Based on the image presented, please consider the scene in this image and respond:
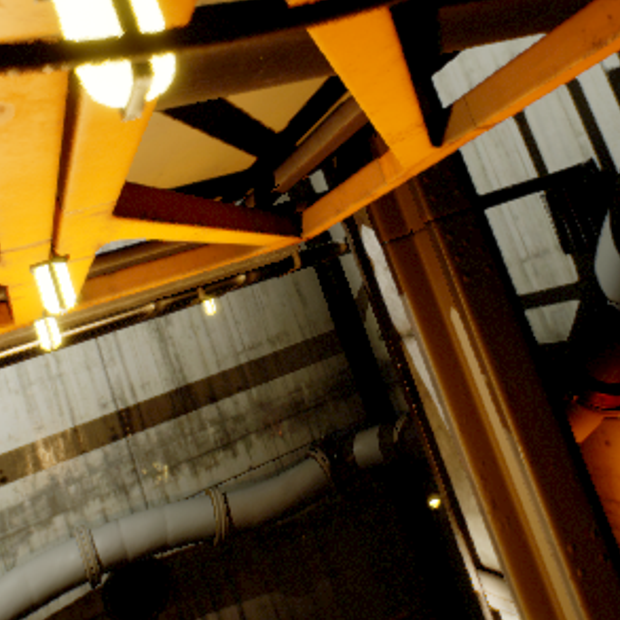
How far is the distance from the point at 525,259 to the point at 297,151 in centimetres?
493

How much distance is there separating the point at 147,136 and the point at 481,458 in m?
2.30

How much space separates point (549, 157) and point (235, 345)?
17.7 feet

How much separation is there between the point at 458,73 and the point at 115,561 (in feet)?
21.0

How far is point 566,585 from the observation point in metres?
3.06

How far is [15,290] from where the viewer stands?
5.95 feet

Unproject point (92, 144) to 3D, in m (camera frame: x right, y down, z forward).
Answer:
(-0.30, -0.23, 0.90)

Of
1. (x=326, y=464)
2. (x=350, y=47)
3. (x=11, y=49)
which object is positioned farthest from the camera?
(x=326, y=464)

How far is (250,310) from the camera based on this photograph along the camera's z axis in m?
10.0

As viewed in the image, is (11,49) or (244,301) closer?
(11,49)

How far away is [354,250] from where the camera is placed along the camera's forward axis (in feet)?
13.4

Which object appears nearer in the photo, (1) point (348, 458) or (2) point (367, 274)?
(2) point (367, 274)

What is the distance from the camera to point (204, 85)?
3.58 feet

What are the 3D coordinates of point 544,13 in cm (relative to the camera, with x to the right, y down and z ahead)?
(48, -62, 134)

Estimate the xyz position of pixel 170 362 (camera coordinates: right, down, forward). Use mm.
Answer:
(-1950, 657, 9506)

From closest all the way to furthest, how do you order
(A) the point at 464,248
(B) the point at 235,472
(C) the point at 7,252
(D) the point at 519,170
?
(C) the point at 7,252 → (A) the point at 464,248 → (D) the point at 519,170 → (B) the point at 235,472

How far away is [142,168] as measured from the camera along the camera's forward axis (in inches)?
92.9

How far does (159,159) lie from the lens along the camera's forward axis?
2.33 m

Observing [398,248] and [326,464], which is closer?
[398,248]

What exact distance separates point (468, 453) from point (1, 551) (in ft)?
23.4

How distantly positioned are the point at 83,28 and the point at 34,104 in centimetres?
30

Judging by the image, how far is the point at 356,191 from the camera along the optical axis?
2.47 meters

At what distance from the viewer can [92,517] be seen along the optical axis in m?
8.92
